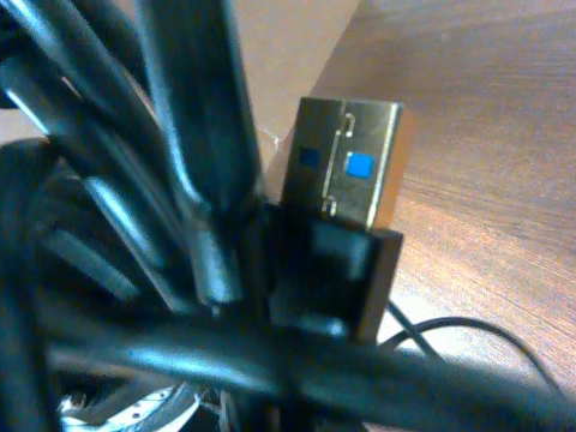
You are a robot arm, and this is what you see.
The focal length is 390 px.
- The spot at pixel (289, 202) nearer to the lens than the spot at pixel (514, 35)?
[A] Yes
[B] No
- A
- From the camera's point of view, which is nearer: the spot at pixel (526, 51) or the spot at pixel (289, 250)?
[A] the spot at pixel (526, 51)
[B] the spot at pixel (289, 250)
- B
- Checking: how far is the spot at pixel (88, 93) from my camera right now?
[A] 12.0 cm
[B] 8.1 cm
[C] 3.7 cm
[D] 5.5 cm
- B
